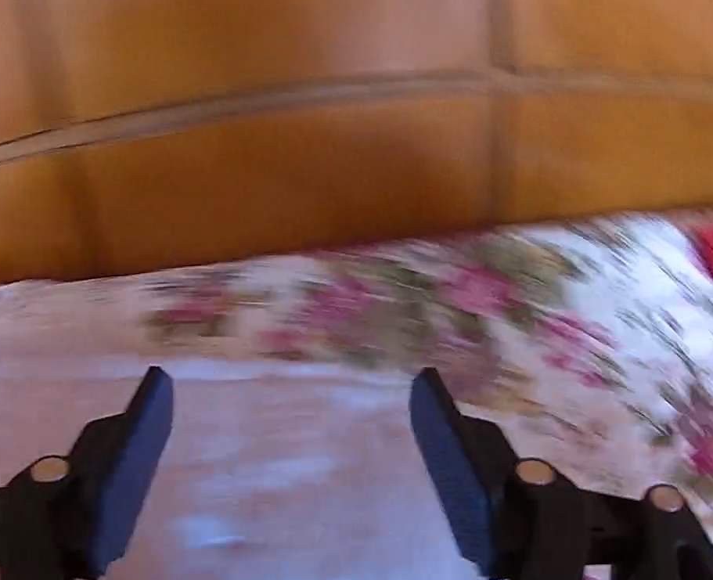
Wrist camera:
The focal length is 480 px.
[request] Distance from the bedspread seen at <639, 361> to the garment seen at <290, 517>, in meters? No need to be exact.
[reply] 0.25 meters
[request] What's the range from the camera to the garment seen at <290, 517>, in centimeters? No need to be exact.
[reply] 20 centimeters
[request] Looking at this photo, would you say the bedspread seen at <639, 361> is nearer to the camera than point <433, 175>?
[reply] yes
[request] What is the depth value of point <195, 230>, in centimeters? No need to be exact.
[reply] 44 centimeters
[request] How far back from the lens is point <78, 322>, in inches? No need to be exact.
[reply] 13 inches
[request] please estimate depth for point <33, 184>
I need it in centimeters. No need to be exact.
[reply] 38 centimeters
